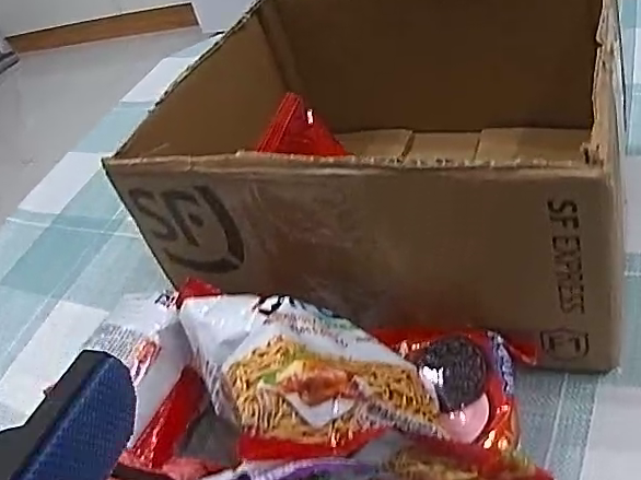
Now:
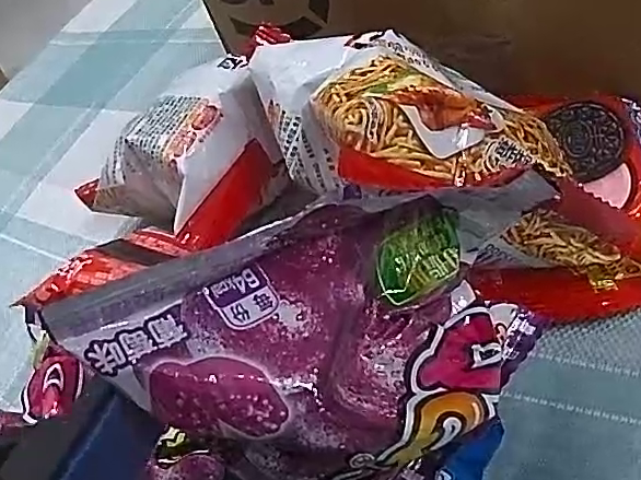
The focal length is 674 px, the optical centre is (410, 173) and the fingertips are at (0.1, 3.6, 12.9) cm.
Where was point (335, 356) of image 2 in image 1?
out of view
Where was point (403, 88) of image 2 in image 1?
[287, 376]
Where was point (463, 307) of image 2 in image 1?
out of view
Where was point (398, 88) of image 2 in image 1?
[284, 377]
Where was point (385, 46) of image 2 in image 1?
[282, 319]
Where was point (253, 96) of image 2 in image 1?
[184, 336]
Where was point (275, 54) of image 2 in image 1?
[199, 309]
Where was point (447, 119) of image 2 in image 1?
[324, 395]
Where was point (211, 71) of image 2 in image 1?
[150, 306]
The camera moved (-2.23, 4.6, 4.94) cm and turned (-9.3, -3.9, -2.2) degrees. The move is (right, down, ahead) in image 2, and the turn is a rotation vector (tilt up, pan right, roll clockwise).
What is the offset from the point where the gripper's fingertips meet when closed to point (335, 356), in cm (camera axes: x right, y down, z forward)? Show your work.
Same point in image 1: out of view, so can't triangulate
Estimated depth ≈ 11.3 cm
Right of the camera = (x - centre x) * depth / focal length = (335 - 410) * 11.3 / 674 = -1.3 cm
Down from the camera = (y - centre y) * depth / focal length = (356 - 173) * 11.3 / 674 = 3.1 cm
From the fingertips = (right, down, depth) - fingertips = (-1.3, 3.1, 11.3) - (0.1, 3.6, 12.9) = (-1.4, -0.5, -1.6) cm
If I closed now, would that point be between the fingertips? yes
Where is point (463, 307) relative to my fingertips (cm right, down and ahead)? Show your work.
Same point in image 1: out of view, so can't triangulate
Estimated depth ≈ 14.2 cm
Right of the camera = (x - centre x) * depth / focal length = (463 - 410) * 14.2 / 674 = 1.1 cm
Down from the camera = (y - centre y) * depth / focal length = (307 - 173) * 14.2 / 674 = 2.8 cm
From the fingertips = (right, down, depth) - fingertips = (1.1, 2.8, 14.2) - (0.1, 3.6, 12.9) = (1.0, -0.8, 1.3) cm
If I closed now, would that point be between the fingertips? maybe
